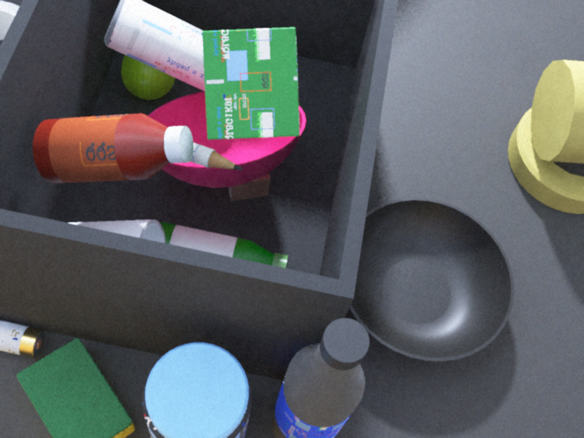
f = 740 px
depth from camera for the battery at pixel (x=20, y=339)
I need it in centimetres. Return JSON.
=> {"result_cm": 66.2}
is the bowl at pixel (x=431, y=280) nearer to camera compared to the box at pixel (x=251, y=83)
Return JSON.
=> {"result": false}
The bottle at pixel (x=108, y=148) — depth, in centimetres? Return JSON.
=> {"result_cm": 59.5}
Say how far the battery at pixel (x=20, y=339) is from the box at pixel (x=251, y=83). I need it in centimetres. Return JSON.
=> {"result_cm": 31.9}
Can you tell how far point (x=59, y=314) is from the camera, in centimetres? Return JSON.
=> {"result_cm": 64.5}
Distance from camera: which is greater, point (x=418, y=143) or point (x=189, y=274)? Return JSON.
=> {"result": "point (x=418, y=143)"}
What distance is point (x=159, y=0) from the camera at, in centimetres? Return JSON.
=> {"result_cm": 84.0}
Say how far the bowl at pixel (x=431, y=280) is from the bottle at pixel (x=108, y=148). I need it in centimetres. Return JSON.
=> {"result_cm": 35.3}
